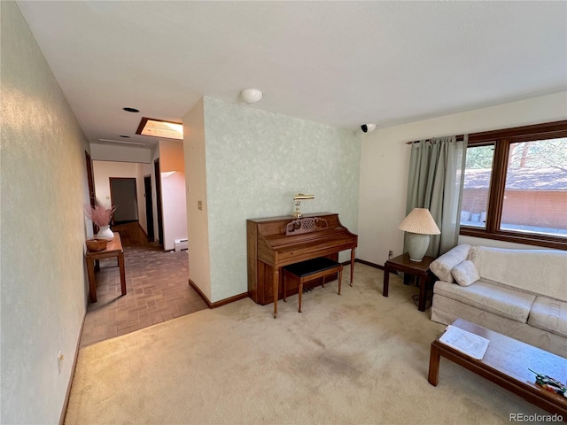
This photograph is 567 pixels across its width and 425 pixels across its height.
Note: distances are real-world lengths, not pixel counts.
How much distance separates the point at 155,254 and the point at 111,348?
3.03 metres

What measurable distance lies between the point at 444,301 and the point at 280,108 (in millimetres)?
2808

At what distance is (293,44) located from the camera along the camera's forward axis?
156 centimetres

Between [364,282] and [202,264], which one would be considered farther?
[364,282]

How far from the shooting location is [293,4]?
122 cm

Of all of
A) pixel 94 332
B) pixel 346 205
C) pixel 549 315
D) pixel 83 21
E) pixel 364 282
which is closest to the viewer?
pixel 83 21

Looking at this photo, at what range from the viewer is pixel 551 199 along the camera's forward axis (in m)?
2.52

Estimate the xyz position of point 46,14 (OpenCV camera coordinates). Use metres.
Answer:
(-1.31, -1.10, 1.31)

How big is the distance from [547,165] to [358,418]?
3.16m

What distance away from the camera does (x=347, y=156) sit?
4.02 meters

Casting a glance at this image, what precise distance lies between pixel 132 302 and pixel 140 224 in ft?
20.7

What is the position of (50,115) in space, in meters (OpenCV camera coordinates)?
(-1.79, -0.74, 1.81)

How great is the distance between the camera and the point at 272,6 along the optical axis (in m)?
1.24

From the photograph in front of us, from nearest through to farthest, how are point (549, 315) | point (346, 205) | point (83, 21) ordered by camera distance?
point (83, 21)
point (549, 315)
point (346, 205)

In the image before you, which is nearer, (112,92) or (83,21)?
(83,21)

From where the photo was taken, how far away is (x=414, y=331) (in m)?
2.36

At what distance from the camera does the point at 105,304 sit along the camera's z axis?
9.39 feet

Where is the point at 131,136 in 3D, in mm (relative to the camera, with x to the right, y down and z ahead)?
(-2821, -1406, 4375)

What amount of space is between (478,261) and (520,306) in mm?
698

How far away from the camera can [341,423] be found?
1451 millimetres

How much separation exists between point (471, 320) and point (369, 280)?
1.38 m

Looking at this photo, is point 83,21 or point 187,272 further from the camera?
point 187,272

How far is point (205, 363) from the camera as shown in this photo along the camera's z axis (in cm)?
192
